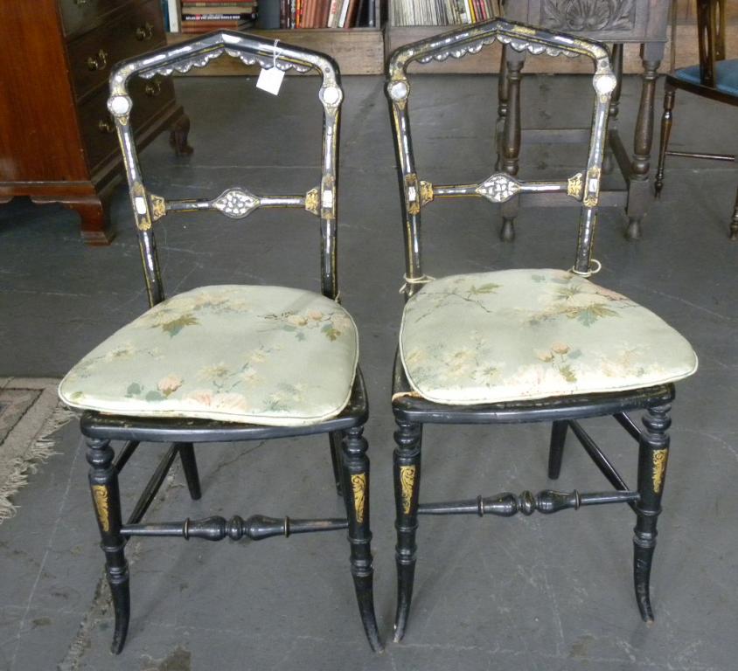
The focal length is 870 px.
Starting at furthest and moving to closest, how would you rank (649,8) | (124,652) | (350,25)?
1. (350,25)
2. (649,8)
3. (124,652)

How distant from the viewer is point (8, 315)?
2.58 meters

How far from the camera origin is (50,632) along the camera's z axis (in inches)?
59.8

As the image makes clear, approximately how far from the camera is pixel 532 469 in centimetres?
190

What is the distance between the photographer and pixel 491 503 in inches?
55.6

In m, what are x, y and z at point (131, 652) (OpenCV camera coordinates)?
(-0.40, 0.54, 1.48)

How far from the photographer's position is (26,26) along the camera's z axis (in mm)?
2666

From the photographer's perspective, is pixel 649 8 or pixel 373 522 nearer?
pixel 373 522

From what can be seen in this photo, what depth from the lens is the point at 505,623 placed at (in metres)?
1.52

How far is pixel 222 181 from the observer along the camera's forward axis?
3539 millimetres

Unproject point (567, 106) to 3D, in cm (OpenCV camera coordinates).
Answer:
(96, -111, 424)

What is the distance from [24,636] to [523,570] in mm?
895

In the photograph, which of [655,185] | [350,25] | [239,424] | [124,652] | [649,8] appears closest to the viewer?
[239,424]

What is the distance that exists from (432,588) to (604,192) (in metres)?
1.72

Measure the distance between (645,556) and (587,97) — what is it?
3.37 meters

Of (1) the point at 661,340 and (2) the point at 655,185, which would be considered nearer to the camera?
(1) the point at 661,340

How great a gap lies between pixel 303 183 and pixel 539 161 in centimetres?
99

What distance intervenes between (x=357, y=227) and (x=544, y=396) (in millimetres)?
1927

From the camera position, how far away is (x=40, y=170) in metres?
2.89

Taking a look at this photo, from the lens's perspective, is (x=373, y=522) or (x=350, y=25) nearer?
(x=373, y=522)

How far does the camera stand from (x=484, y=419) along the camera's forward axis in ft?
4.18

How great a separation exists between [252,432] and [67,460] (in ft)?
2.91

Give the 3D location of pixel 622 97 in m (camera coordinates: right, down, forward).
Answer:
(1.26, -1.19, 4.35)
